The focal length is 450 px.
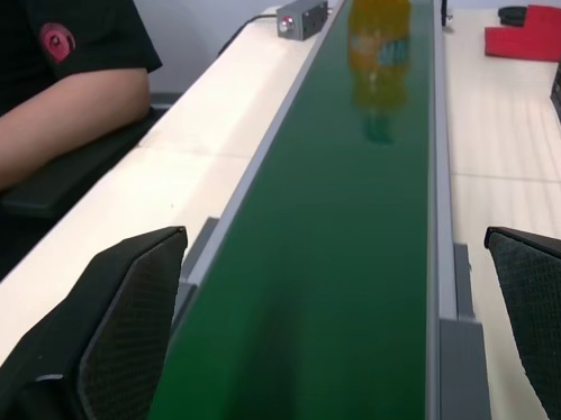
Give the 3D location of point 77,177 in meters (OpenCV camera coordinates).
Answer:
(-0.213, -0.034, 0.472)

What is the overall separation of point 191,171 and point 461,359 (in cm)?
27.0

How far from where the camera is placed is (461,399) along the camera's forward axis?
119 mm

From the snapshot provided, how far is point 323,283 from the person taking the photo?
0.512 ft

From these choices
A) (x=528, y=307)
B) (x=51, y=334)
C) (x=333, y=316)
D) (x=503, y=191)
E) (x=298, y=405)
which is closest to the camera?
(x=51, y=334)

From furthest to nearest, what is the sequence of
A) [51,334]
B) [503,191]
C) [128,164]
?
[128,164] > [503,191] > [51,334]

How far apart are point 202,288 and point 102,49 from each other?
462mm

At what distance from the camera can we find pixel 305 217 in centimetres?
18.5

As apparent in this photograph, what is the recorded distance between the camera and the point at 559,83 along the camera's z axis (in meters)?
0.368

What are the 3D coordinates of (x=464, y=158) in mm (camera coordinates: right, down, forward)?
(137, -38, 326)

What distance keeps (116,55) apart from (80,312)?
537 millimetres

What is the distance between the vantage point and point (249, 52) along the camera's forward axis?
55.3cm

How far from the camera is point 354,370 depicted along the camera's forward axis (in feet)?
0.427

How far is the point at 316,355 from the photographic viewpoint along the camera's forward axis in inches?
5.31

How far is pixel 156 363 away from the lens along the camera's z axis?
0.264 feet

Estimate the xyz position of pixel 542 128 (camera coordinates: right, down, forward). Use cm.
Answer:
(20.8, -6.5, 34.4)

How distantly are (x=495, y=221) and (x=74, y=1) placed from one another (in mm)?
504

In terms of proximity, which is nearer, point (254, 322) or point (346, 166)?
point (254, 322)

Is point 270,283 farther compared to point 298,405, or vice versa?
point 270,283

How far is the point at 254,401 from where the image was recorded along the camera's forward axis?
125mm

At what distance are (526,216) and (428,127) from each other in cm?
10.1

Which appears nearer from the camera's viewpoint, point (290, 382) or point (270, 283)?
point (290, 382)

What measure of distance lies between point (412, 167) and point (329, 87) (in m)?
0.094
